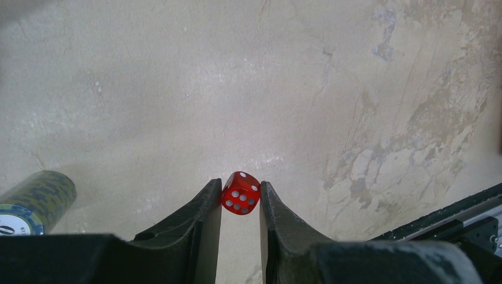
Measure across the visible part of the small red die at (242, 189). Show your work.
Physical span ≈ 2.4 cm
Endpoints: (232, 212), (250, 175)
Apparent span = √((250 − 232)² + (212 − 175)²) = 41 px
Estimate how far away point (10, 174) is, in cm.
20.5
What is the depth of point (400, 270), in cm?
3.0
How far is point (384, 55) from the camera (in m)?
0.300
